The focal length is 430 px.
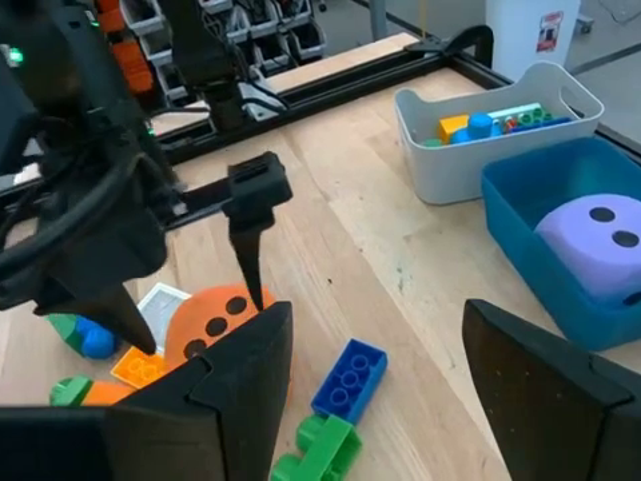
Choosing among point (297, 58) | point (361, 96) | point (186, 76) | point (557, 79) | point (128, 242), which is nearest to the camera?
point (128, 242)

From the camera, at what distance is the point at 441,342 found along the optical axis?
0.358 m

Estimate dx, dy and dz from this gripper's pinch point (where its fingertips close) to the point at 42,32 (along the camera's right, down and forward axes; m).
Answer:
(-0.128, -0.104, 0.070)

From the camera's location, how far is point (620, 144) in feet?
1.495

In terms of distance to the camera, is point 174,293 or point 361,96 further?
point 361,96

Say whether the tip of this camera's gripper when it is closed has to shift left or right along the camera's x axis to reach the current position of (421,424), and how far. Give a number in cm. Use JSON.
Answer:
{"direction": "right", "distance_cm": 6.1}

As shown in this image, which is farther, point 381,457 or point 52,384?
point 52,384

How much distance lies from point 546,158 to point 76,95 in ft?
1.309

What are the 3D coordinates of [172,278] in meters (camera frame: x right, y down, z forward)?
(-0.162, 0.042, 0.477)

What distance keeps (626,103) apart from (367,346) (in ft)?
7.380

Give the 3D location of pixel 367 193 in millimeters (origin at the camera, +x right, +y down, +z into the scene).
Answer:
(58, -57, 517)

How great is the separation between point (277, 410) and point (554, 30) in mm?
2342

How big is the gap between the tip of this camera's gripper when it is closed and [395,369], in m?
0.261

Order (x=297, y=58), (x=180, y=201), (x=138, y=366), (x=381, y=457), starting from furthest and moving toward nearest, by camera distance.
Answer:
1. (x=297, y=58)
2. (x=138, y=366)
3. (x=381, y=457)
4. (x=180, y=201)

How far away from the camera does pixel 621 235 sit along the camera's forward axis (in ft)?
0.979

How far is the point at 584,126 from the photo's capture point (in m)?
0.405

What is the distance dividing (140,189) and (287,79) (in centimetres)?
63.8

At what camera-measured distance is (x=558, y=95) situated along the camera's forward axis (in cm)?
48.5

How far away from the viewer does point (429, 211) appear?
474mm

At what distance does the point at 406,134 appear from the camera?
1.466 ft

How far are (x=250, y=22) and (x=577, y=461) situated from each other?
2.346 m

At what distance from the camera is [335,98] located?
2.233ft

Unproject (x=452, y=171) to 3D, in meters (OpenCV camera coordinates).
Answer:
(0.136, -0.071, 0.438)

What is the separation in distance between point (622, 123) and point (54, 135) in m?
2.250

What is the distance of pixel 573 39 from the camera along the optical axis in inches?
97.72

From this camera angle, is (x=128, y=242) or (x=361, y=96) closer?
(x=128, y=242)

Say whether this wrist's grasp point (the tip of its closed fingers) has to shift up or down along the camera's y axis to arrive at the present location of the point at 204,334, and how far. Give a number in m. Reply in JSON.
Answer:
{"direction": "down", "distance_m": 0.049}
